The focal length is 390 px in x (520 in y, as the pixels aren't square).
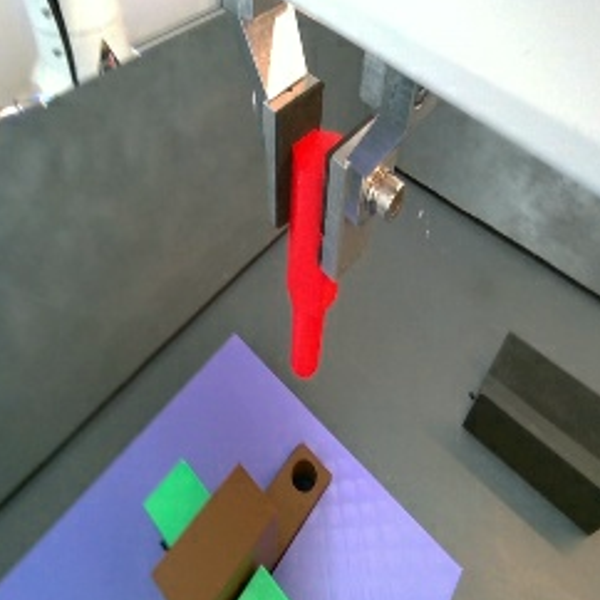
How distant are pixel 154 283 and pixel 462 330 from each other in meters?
0.340

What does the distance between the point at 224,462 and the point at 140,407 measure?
12.7cm

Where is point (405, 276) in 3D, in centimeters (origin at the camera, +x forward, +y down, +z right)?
(48.2, -2.2, 13.0)

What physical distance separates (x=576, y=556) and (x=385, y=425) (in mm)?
171

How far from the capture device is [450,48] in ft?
0.215

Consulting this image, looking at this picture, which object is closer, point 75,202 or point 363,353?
point 75,202

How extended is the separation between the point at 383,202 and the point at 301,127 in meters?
0.048

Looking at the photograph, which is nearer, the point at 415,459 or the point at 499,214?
the point at 415,459

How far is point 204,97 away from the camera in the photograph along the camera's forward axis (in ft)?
1.455

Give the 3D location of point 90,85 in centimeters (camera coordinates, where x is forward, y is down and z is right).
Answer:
(37.1, -15.6, -20.4)

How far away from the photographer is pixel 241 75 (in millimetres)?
473

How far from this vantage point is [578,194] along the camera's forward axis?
0.482 metres

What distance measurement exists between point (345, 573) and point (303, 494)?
1.87 inches

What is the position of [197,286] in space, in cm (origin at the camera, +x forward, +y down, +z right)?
(43.1, -1.1, -11.5)

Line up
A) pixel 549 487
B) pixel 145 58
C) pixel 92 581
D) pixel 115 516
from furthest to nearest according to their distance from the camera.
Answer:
pixel 145 58 > pixel 549 487 > pixel 115 516 > pixel 92 581

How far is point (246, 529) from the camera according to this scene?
0.643ft

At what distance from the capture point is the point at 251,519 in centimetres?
19.9

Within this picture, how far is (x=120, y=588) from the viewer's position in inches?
9.73

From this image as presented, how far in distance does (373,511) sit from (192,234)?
0.285 m

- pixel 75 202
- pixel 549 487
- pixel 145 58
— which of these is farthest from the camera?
pixel 145 58

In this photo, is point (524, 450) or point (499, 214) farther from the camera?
point (499, 214)

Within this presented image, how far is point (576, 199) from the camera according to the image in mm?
484

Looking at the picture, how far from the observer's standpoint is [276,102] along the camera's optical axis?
13.2 centimetres
